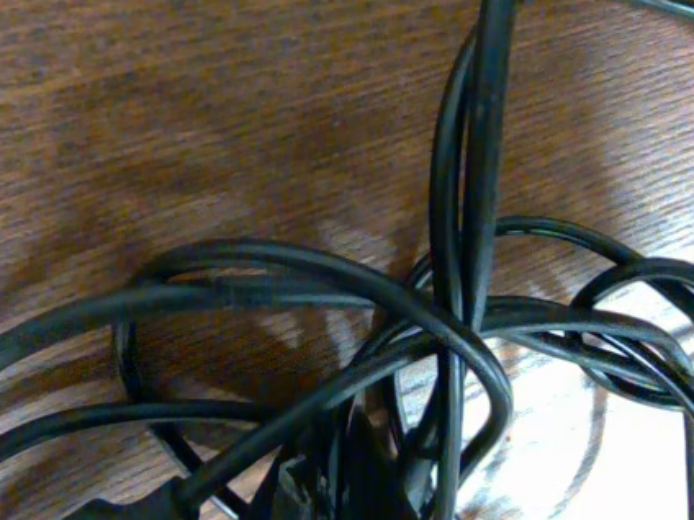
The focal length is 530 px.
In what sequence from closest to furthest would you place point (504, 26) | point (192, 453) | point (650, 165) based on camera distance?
point (504, 26) → point (192, 453) → point (650, 165)

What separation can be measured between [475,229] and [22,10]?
0.07m

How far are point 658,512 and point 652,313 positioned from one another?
7.1cm

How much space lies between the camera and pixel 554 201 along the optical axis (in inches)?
4.39

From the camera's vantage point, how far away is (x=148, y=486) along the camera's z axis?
0.09m

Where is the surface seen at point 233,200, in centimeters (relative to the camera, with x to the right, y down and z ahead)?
(-1.8, -1.0, 8.6)

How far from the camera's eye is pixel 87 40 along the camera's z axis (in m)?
0.07

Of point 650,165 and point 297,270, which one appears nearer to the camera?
point 297,270

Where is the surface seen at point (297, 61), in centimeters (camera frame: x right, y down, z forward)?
(-0.8, -3.2, 8.4)

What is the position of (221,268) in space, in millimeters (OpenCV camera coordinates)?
(-20, 1, 84)

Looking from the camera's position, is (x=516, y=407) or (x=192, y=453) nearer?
(x=192, y=453)

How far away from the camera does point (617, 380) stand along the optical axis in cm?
13.0

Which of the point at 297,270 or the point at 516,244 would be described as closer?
the point at 297,270

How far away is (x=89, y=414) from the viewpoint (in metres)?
0.08

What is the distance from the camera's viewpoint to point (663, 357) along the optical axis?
0.12 m

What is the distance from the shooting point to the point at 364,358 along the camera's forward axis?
9.1 cm

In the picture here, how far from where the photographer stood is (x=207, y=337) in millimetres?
90

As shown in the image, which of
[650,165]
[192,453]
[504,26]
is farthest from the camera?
[650,165]

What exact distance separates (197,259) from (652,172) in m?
0.10

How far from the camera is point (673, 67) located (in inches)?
4.53

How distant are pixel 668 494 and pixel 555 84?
0.13 metres

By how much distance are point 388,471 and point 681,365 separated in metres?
0.09

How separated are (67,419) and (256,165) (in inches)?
1.94
